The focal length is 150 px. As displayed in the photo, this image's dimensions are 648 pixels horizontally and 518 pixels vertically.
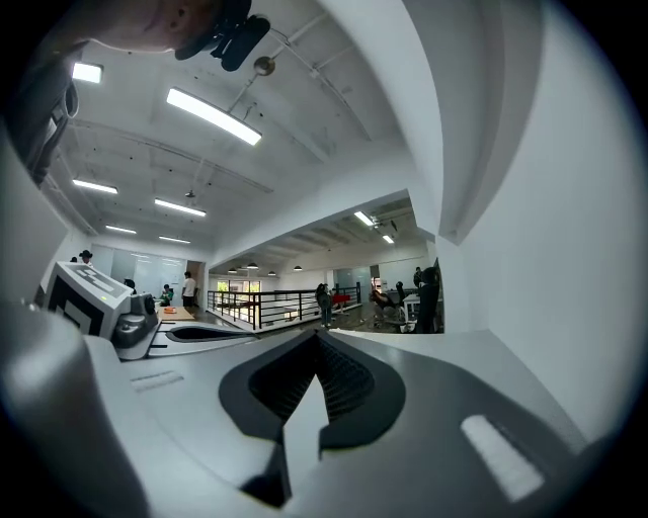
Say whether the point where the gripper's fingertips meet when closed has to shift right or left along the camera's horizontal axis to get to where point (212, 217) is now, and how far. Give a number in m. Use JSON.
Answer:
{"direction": "left", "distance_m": 3.843}

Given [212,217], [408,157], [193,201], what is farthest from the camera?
[212,217]

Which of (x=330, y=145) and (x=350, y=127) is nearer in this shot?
(x=350, y=127)

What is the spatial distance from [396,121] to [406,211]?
2.388 meters

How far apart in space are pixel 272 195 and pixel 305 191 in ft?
3.613

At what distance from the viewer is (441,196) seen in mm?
681

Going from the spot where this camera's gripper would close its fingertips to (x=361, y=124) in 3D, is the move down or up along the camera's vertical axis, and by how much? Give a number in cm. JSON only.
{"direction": "up", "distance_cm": 182.8}

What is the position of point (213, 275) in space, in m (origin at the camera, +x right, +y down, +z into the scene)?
(-4.024, 0.717, 4.966)

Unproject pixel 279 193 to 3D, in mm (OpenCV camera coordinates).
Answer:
(-923, -1385, 3180)

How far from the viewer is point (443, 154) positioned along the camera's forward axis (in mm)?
406

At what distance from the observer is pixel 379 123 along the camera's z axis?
5.325 ft

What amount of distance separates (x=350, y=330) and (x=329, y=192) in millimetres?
3093

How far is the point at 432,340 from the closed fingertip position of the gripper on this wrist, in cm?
89.0

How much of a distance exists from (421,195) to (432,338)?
146.5 centimetres

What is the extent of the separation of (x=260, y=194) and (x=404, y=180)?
11.271ft

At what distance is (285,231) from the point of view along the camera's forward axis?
2894mm

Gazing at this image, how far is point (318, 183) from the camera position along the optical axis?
98.09 inches

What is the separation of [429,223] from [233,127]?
2432 millimetres

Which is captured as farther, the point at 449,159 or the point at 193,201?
the point at 193,201

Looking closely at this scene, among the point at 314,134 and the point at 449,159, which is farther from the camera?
the point at 314,134

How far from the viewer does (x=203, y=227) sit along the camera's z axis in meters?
5.205

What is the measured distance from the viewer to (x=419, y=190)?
1.479 m

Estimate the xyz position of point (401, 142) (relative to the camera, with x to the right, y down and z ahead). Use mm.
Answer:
(1059, -1523, 1624)

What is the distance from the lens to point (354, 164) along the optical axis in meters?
2.066

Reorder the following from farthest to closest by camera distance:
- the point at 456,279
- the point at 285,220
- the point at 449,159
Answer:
the point at 285,220 > the point at 456,279 > the point at 449,159

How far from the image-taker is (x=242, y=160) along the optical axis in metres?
2.415

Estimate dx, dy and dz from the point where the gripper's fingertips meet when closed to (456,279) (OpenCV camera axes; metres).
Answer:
(1.227, 0.160, 1.016)
